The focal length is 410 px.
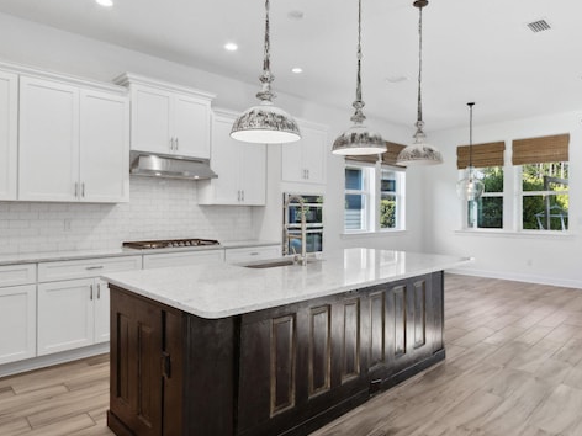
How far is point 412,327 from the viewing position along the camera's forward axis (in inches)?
124

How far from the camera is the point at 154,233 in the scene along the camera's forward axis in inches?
180

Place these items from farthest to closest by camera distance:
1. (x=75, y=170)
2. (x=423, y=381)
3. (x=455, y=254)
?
(x=455, y=254)
(x=75, y=170)
(x=423, y=381)

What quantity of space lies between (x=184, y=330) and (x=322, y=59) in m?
3.68

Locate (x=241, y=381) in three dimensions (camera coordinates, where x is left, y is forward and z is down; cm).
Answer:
(24, 201, 81)

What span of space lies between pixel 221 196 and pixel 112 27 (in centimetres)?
195

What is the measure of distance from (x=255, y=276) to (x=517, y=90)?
507 centimetres

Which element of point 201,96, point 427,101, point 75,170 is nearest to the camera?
point 75,170

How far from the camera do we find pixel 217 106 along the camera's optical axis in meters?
5.12

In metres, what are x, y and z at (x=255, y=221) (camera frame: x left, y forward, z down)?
(0.46, 5.48, 0.04)

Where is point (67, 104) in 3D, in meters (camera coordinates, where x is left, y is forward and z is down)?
(1.94, 3.66, -0.99)

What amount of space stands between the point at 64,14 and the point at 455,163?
6964 millimetres

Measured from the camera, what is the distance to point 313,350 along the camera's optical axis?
2.35m

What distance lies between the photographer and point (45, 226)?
12.6ft

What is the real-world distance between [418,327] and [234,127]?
210cm

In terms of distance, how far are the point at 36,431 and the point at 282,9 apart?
138 inches

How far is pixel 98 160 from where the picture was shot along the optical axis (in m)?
3.85

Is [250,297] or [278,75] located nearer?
[250,297]

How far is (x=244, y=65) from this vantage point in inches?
189

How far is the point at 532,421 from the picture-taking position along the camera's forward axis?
8.07ft

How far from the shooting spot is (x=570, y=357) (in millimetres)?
3530

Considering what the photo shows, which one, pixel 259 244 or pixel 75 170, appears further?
pixel 259 244

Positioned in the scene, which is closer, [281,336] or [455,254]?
[281,336]
